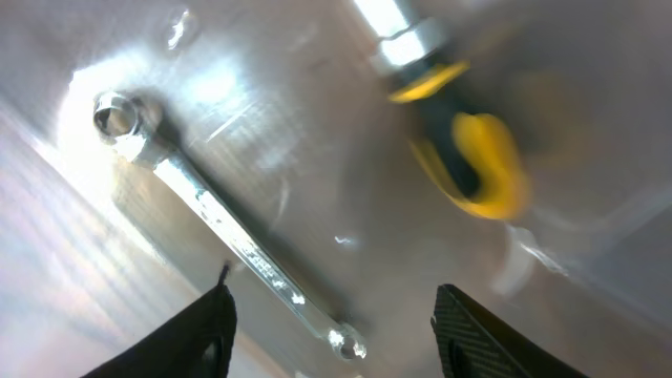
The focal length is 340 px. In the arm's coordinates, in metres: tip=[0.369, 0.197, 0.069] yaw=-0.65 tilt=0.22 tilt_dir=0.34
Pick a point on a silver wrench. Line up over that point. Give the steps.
Silver wrench: pixel (127, 113)
Spot straight below the gripper: (314, 219)
Gap right in the image ≈ -0.081 m
Gap up in the image ≈ 0.052 m
Image right, in the arm's axes = (cos(yaw), sin(yaw)) = (cos(-0.65), sin(-0.65)) = (0.796, -0.605)
Image up, in the arm's axes = (-sin(yaw), cos(yaw)) = (0.605, 0.796)
Move = gap right * image right + gap up * image up = -0.081 * (0.796, -0.605) + 0.052 * (0.605, 0.796) = (-0.033, 0.090) m
Target = tip + move = (0.369, 0.197) + (-0.033, 0.090) = (0.336, 0.287) m
Length of the move = sqrt((-0.033)^2 + 0.090^2) = 0.096 m
Already lined up (within 0.02 m)? 0.096 >= 0.02, so no
